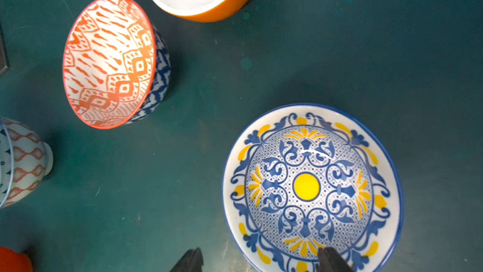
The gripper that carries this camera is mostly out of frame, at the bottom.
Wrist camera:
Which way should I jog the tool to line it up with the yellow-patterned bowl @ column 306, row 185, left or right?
Right
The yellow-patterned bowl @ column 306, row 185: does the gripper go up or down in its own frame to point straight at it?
Down
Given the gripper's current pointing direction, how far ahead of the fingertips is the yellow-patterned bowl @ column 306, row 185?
Roughly 9.1 cm
